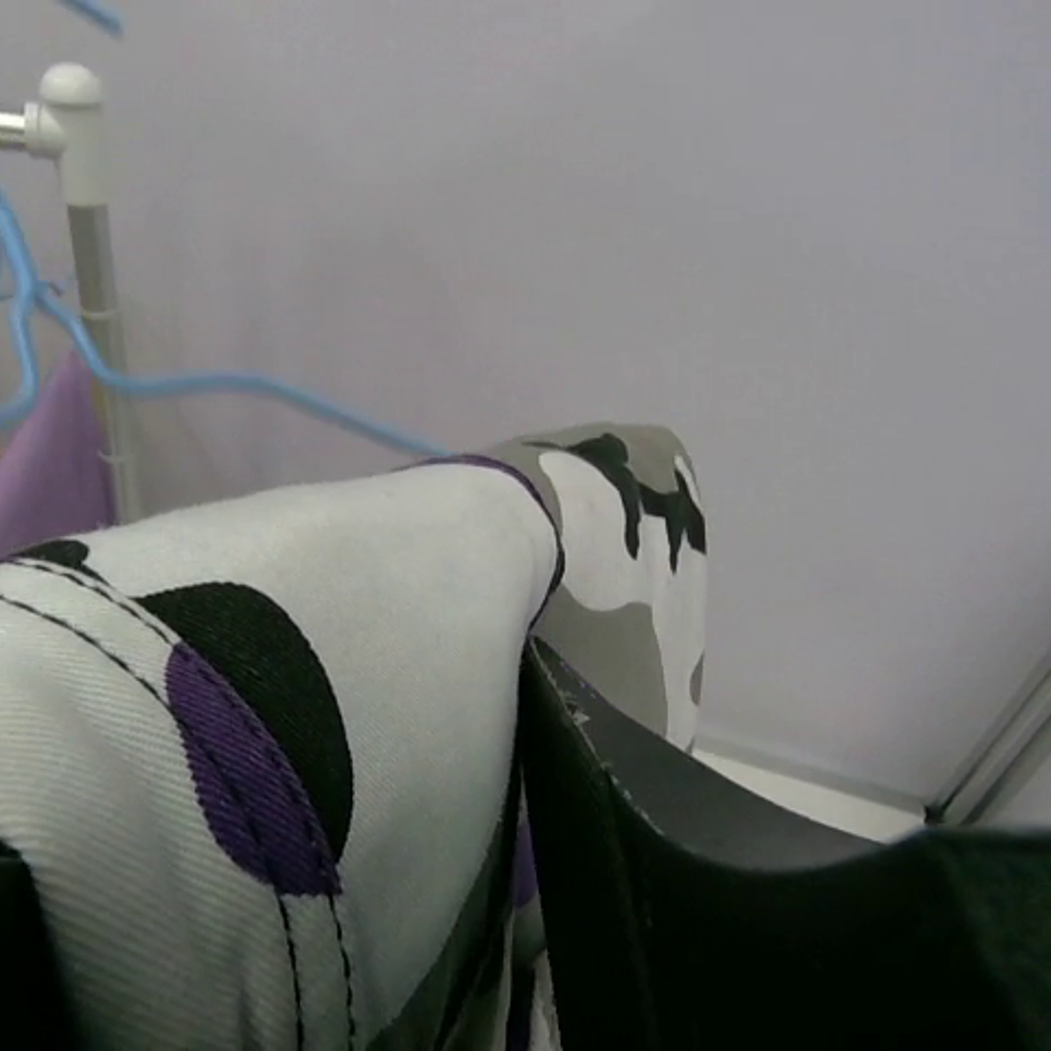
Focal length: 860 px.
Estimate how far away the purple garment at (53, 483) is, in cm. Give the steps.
Physical span: about 7.8 cm
Opposite edges: (2, 453), (112, 518)
Apparent span = sqrt((112 - 2)^2 + (518 - 453)^2) = 128 px
Distance = focal length * physical span / apparent span = 860 * 7.8 / 128 = 52.4 cm
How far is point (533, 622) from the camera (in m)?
0.141
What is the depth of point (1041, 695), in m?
0.640
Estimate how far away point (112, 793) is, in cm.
6.3
